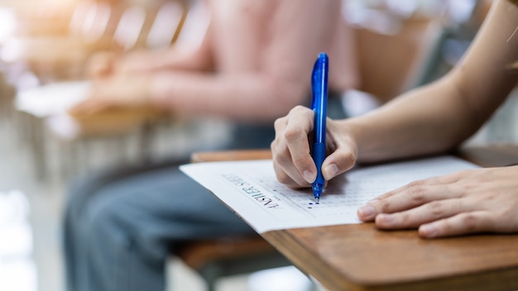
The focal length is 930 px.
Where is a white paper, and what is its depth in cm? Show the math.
Location: (299, 206)
Edge pixels: (183, 171), (476, 166)
Apparent span = √((476 - 183)² + (171 - 166)²) = 293 px
Physical span ≈ 27.1 cm
Depth = focal length × physical span / apparent span = 930 × 27.1 / 293 = 86.0 cm
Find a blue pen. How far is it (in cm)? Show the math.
Location: (319, 119)
Edge pixels: (318, 202), (321, 53)
Apparent span = √((321 - 318)² + (202 - 53)²) = 149 px
Physical span ≈ 13.9 cm
Depth = focal length × physical span / apparent span = 930 × 13.9 / 149 = 86.8 cm
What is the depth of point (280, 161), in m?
0.858
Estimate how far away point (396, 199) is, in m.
0.785
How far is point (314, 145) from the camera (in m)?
0.850
